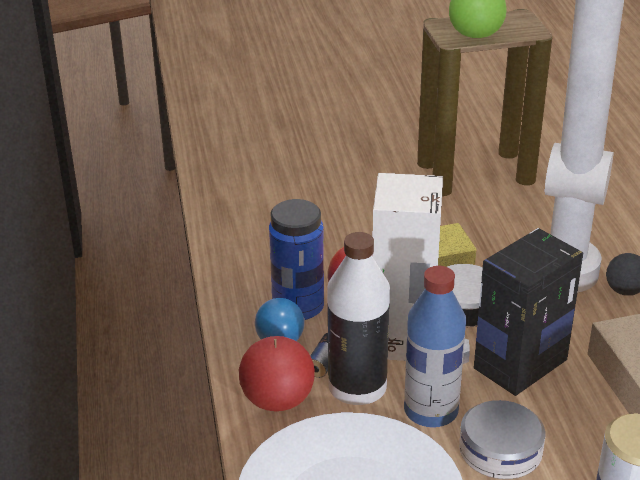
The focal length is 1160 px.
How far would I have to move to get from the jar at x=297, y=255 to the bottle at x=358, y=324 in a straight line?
0.15 meters
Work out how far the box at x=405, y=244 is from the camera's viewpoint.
1.21 meters
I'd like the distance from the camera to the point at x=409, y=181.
1.23 meters
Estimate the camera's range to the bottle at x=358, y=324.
1.18 meters
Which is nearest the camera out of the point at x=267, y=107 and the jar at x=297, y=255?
the jar at x=297, y=255
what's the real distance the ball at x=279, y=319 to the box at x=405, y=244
0.18 meters
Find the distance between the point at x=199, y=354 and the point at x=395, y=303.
1.16 meters
